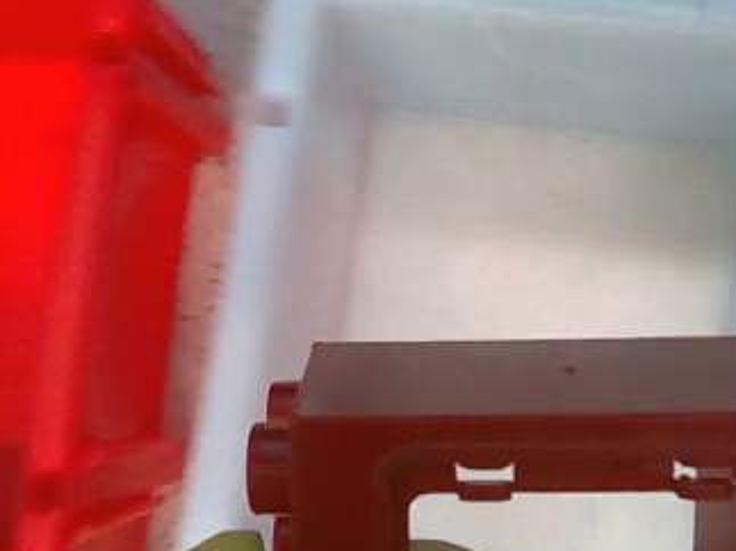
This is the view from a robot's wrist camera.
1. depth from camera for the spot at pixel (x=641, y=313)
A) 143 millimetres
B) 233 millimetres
B) 233 millimetres
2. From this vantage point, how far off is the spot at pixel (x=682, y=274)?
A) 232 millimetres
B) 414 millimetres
A) 232 millimetres
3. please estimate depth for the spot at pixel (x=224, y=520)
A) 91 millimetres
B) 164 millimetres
B) 164 millimetres
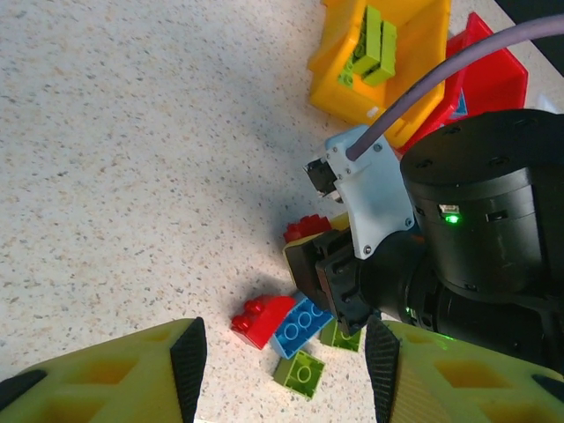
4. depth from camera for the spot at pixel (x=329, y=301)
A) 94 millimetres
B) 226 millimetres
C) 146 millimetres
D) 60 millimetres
B) 226 millimetres
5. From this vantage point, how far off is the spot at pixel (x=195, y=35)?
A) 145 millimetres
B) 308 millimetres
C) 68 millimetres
B) 308 millimetres
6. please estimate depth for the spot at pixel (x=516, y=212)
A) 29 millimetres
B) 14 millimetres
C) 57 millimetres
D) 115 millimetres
D) 115 millimetres
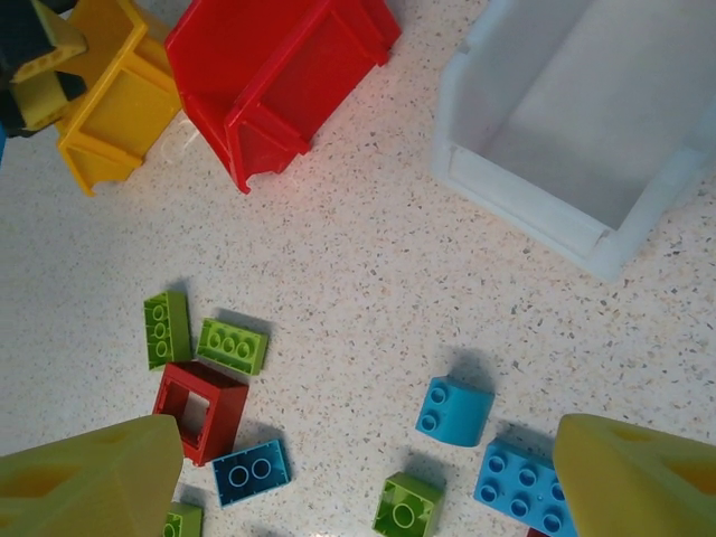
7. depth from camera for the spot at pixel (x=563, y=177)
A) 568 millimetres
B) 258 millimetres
B) 258 millimetres
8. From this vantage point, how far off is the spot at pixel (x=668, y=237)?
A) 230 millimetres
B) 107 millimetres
A) 230 millimetres
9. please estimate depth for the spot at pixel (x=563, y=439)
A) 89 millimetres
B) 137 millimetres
A) 89 millimetres
